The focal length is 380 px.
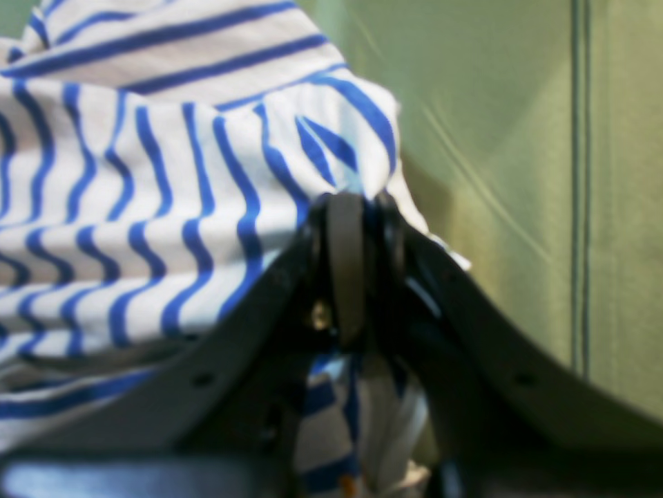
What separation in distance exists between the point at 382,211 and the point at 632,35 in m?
0.183

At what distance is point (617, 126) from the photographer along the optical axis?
0.161 meters

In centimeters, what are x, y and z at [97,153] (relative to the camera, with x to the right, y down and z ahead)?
(-9.4, -3.9, 16.2)

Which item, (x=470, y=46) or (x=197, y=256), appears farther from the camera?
(x=470, y=46)

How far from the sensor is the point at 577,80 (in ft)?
0.564

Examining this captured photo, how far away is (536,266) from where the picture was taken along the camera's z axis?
0.144m

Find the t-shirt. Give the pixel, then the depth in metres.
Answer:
(97, 208), 0.155 metres

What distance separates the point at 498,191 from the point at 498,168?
0.039 feet

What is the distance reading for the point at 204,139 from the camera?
15.3 centimetres

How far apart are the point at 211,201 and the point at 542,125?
0.488 feet

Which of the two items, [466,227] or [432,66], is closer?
[466,227]

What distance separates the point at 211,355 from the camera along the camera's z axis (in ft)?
0.217

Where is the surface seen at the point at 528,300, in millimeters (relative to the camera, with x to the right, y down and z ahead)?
(77, 20, 140)

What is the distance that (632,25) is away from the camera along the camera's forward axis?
17.9 cm

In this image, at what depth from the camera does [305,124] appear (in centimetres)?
14.4

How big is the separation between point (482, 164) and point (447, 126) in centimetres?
2.5

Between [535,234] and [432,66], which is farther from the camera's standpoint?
[432,66]

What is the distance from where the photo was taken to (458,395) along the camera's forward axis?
0.222 ft
